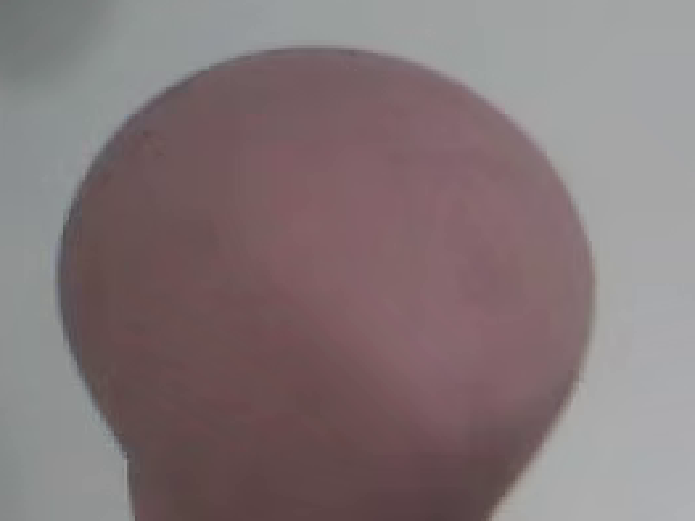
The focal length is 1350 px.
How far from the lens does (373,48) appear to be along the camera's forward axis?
1.128 ft

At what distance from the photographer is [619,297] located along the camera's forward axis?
344mm

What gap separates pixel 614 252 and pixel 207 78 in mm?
112

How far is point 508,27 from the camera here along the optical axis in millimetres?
343

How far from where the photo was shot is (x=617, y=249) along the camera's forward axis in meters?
0.344

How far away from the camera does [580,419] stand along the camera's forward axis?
1.129 feet

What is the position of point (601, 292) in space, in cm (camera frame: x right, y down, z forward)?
(6.4, 0.8, 34.4)

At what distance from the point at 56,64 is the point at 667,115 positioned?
0.156 meters

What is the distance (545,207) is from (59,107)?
126 mm

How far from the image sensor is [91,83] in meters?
0.344

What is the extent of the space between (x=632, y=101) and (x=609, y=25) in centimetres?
2.0

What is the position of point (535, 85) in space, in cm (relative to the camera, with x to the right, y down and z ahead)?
(4.7, -4.4, 34.4)

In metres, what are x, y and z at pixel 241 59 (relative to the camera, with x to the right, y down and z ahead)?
(-0.027, -0.051, 0.344)

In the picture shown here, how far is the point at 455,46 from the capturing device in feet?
1.127

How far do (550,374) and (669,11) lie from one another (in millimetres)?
96

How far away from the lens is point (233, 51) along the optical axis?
1.128 ft

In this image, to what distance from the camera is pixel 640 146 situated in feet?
1.128

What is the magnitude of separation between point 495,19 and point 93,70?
103 mm
